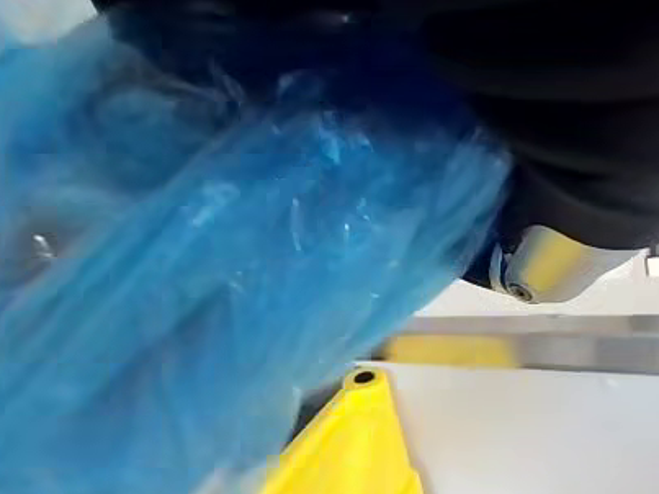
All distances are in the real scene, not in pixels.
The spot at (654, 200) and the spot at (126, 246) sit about 82 millimeters from each other.
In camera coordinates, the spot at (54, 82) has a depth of 106 millimeters.
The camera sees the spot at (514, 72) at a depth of 60 millimeters.
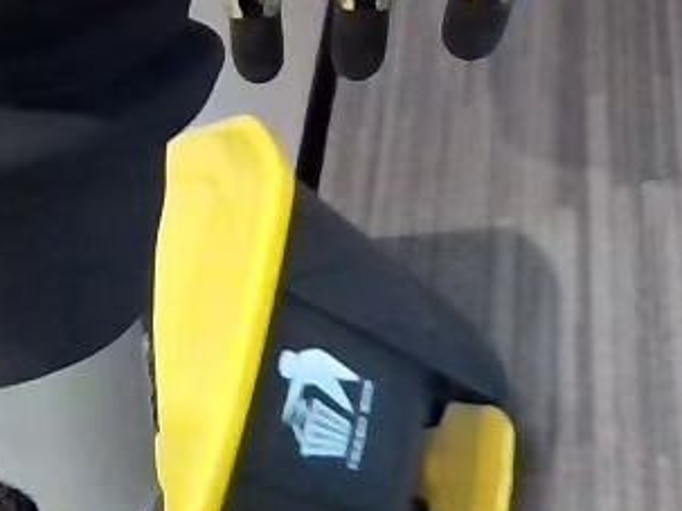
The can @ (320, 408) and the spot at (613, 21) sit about 625 millimeters from each other.
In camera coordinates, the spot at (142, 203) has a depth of 55 millimeters.
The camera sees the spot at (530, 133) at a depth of 845 millimeters.
